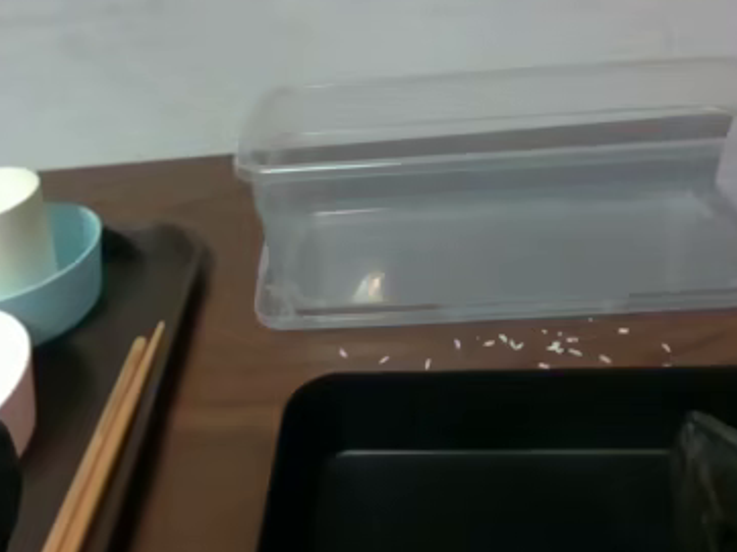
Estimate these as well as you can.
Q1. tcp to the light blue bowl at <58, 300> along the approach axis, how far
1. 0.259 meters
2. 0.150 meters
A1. 1.

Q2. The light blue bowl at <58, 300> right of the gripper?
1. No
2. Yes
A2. 1.

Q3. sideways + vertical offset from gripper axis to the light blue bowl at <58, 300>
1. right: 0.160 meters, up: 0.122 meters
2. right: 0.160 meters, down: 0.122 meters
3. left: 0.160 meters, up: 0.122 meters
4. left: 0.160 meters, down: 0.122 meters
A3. 4.

